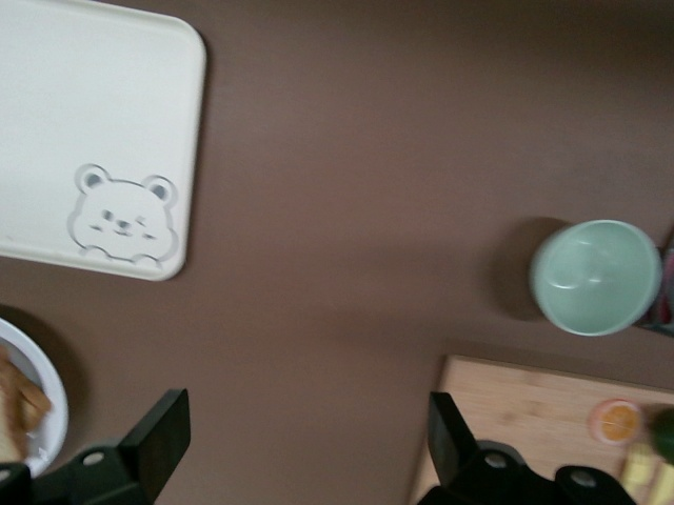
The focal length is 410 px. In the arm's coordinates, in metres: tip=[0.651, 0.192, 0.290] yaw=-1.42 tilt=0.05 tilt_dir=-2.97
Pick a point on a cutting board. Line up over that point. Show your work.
Cutting board: at (534, 410)
Where the gripper would land: (326, 265)
Offset right in the image ~ 0.240 m
Offset up in the image ~ -0.175 m
Image right, in the arm's axes = (cos(yaw), sin(yaw)) = (cos(-1.42), sin(-1.42)) = (0.150, -0.989)
Image up, in the arm's axes = (-sin(yaw), cos(yaw)) = (0.989, 0.150)
Move = offset right * image right + offset up * image up = 0.240 * (0.150, -0.989) + (-0.175) * (0.989, 0.150) = (-0.137, -0.264) m
Target = tip + move = (0.651, 0.192) + (-0.137, -0.264) = (0.514, -0.072) m
Length of the move = sqrt((-0.137)**2 + (-0.264)**2) = 0.297 m
Already lined up (within 0.02 m)? 0.297 >= 0.02, so no
